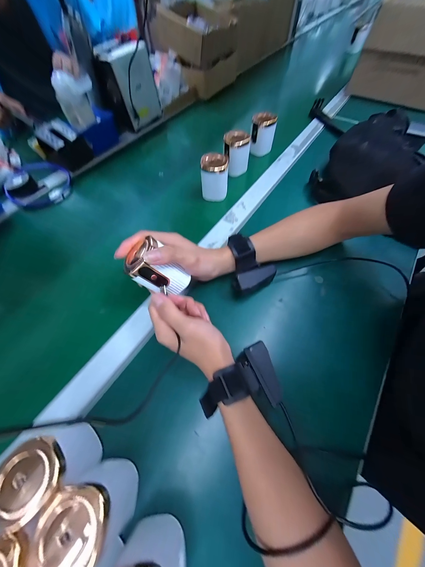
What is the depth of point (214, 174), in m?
0.38
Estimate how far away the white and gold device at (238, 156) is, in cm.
45.3
